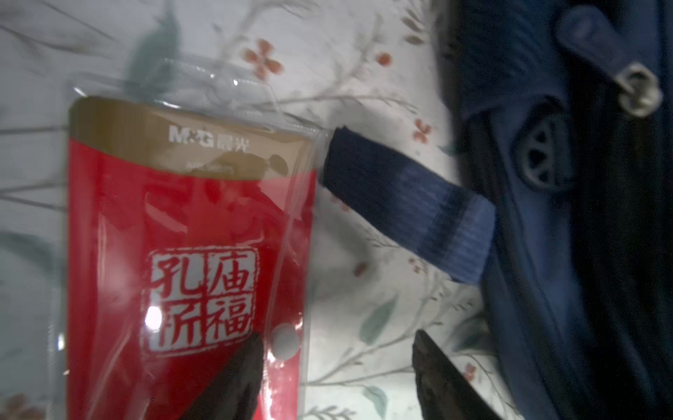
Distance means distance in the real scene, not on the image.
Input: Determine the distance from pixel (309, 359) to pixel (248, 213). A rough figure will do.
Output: 7 cm.
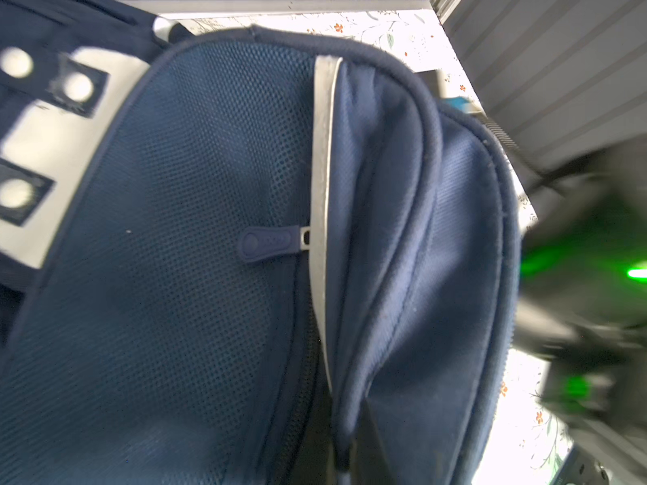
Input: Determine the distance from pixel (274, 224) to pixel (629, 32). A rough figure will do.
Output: 57 cm.
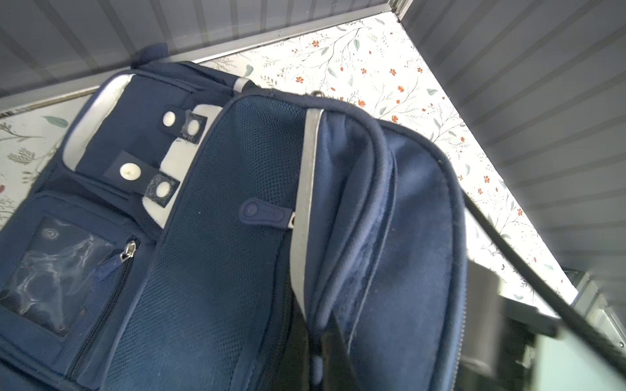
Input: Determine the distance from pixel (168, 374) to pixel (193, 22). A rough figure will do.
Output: 44 cm.
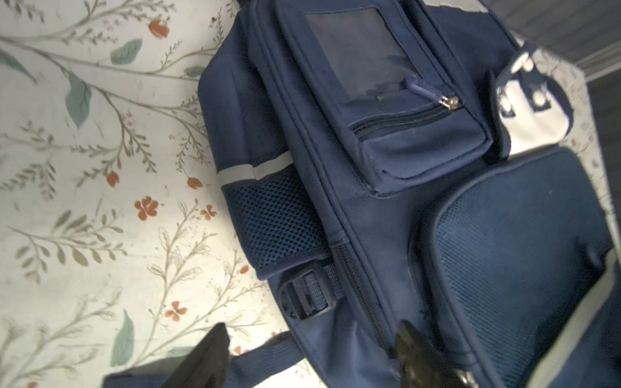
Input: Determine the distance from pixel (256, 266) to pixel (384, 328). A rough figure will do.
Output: 9 cm.
